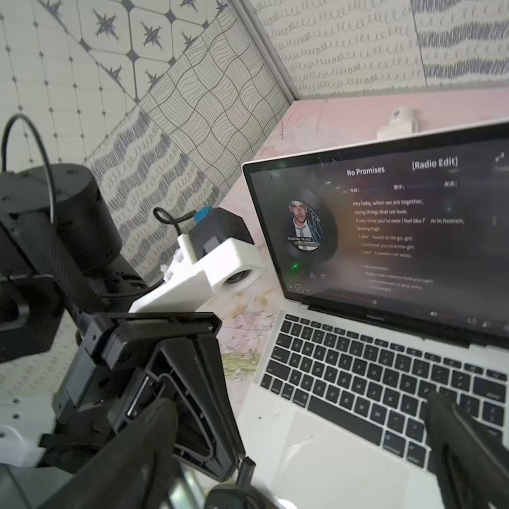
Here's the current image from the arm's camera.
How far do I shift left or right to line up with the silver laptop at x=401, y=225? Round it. right 10 centimetres
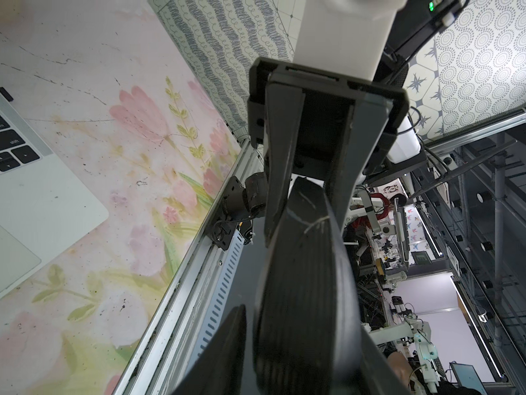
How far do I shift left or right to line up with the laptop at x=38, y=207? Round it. left 28 centimetres
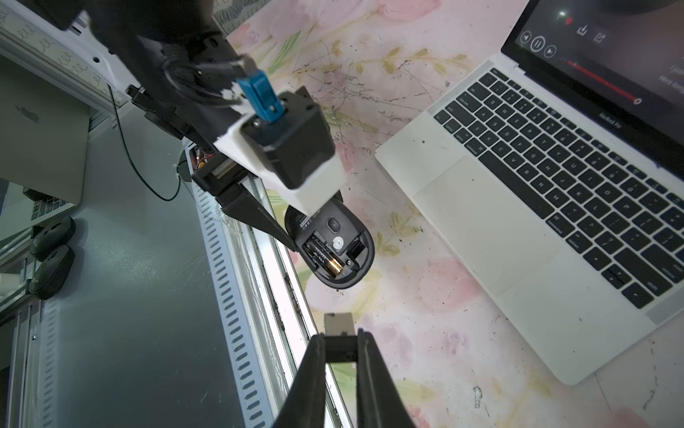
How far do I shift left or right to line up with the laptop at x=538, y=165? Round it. right 23 centimetres
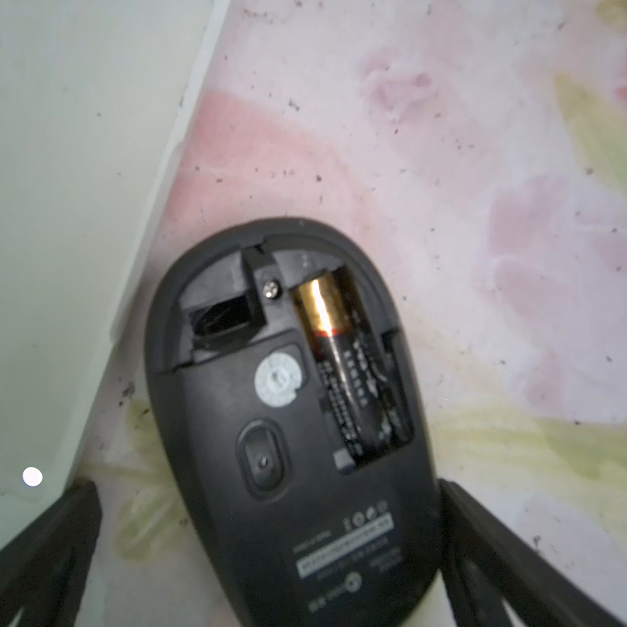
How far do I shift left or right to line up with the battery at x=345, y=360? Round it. right 2 centimetres
